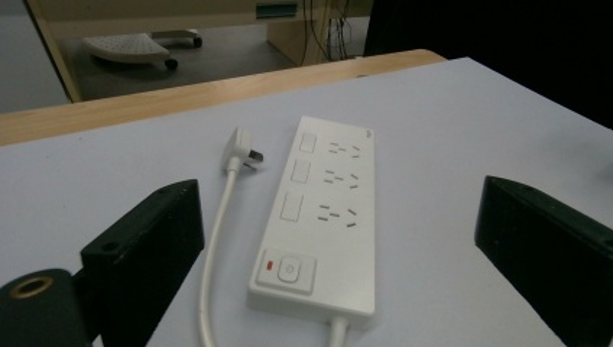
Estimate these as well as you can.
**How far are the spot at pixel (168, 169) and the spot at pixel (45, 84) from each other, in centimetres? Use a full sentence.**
As the crow flies, the spot at pixel (168, 169) to the spot at pixel (45, 84) is 128.2 cm.

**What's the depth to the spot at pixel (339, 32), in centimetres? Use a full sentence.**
Looking through the camera, the spot at pixel (339, 32) is about 224.5 cm away.

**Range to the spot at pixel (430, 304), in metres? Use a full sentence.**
In camera coordinates, the spot at pixel (430, 304) has a depth of 0.238 m.

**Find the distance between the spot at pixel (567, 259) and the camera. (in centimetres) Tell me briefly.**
The depth of the spot at pixel (567, 259) is 6.8 cm.

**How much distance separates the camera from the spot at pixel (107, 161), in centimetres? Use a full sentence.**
The spot at pixel (107, 161) lies at roughly 30.2 cm from the camera.

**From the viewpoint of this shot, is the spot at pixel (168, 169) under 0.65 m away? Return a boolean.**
True

